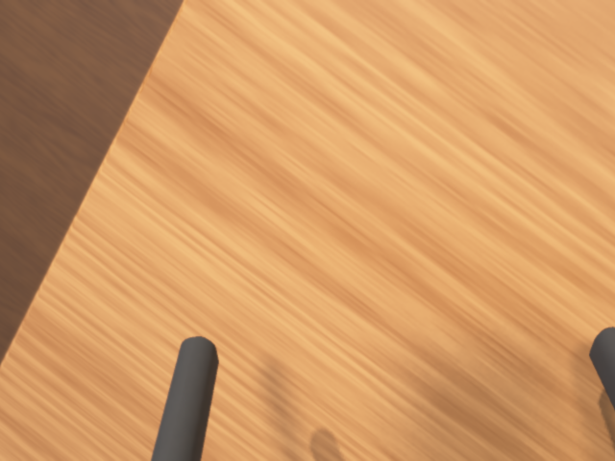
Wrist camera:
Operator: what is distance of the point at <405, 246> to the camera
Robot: ~6 in
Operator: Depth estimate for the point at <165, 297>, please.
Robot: ~7 in
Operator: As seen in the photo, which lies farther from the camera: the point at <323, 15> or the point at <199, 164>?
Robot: The point at <199, 164>
